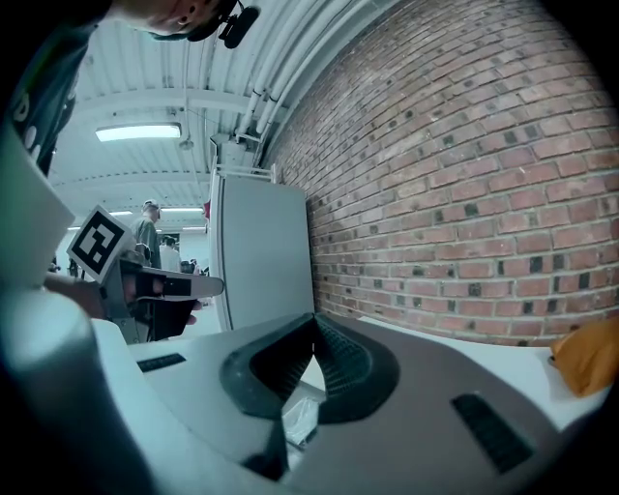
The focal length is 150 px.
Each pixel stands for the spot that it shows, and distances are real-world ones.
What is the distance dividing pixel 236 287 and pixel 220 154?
2.104 meters

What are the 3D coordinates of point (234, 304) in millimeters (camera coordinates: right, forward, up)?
(-375, 619, -290)

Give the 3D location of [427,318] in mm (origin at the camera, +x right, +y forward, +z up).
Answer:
(399, 403, -265)

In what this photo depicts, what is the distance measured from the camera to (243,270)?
0.663 metres

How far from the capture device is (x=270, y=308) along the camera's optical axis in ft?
2.359

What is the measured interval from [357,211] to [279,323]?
0.649 meters

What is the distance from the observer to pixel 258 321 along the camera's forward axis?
0.672 m

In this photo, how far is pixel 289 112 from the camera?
1.270m

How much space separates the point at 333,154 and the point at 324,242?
526 millimetres

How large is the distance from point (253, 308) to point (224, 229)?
41.5cm

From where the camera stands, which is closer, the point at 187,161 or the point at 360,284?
the point at 360,284

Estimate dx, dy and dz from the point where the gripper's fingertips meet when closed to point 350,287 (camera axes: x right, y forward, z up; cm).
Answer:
(19.7, 60.7, -17.2)

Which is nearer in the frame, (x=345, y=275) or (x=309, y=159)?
(x=345, y=275)

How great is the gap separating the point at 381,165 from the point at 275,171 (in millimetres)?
1141

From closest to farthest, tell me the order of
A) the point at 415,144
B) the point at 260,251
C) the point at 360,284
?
the point at 415,144 → the point at 360,284 → the point at 260,251

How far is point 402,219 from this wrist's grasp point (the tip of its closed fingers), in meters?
0.523

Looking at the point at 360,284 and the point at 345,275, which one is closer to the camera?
the point at 360,284

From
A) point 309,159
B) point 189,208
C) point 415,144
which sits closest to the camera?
point 415,144

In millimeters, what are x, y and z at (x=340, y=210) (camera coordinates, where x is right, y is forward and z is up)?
(146, 751, 174)

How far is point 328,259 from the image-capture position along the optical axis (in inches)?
33.62

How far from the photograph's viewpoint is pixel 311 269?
1.002 meters

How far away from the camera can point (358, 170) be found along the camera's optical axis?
635 mm

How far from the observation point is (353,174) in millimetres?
664

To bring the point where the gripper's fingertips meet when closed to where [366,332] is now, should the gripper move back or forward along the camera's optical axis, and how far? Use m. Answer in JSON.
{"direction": "back", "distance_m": 0.029}

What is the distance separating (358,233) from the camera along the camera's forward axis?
663 mm

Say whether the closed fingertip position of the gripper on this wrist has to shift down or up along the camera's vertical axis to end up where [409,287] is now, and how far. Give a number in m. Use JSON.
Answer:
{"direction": "down", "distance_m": 0.109}

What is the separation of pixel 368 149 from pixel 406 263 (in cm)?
51.7
